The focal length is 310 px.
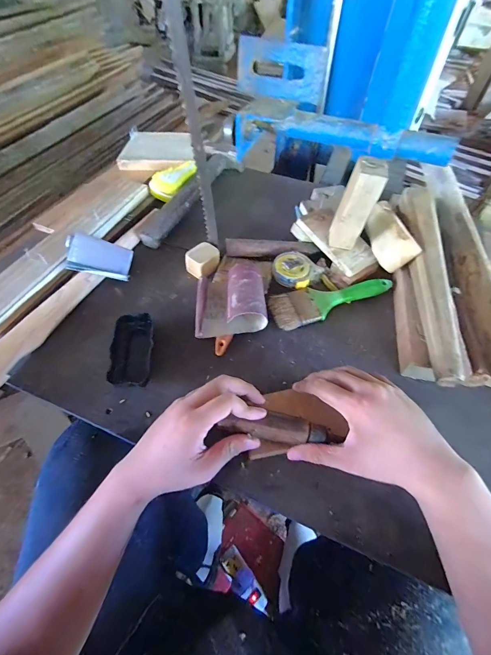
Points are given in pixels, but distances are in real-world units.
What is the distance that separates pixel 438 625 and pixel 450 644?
0.68 inches

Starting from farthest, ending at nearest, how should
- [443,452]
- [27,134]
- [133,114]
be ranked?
1. [133,114]
2. [27,134]
3. [443,452]

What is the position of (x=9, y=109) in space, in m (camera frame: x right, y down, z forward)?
(-0.980, -0.907, 1.253)

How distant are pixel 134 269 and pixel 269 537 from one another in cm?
71.9

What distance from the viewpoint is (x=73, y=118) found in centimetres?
138.6

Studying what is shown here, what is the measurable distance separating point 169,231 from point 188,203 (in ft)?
0.245

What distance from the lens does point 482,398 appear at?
15.62 inches

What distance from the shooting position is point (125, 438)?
1.234 feet

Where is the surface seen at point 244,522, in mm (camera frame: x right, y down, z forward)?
(-2, 498, 805)

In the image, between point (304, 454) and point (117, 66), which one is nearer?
point (304, 454)

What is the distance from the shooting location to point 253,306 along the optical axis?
1.377 ft

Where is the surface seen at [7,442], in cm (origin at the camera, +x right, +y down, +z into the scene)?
(-80.9, 38.9, 105.7)

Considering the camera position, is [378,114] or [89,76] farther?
[89,76]

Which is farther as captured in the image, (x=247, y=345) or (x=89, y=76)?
(x=89, y=76)

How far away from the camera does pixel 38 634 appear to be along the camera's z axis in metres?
0.287

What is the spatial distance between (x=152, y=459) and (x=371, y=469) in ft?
0.686

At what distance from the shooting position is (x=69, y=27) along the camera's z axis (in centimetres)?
149.4

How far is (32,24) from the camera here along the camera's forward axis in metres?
1.308

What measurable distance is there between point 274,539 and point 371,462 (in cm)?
63.0

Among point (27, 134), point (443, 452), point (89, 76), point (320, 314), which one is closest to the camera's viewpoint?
point (443, 452)

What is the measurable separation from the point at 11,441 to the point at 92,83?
5.354ft

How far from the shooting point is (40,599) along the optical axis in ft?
0.972

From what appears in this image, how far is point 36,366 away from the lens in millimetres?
421
